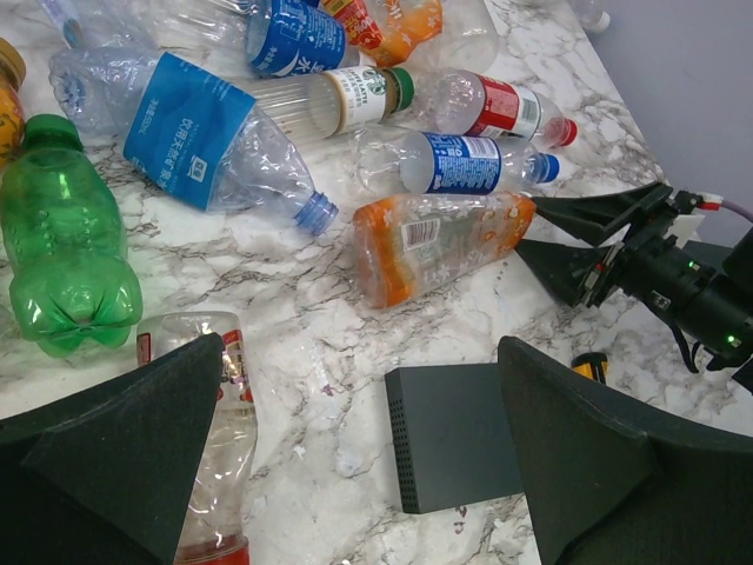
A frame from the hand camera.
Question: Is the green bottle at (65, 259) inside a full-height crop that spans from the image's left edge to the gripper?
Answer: yes

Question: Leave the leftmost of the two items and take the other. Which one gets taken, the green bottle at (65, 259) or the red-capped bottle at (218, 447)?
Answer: the red-capped bottle

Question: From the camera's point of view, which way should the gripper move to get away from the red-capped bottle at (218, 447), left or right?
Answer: right

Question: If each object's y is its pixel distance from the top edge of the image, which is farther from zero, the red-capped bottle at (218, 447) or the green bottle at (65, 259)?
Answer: the red-capped bottle

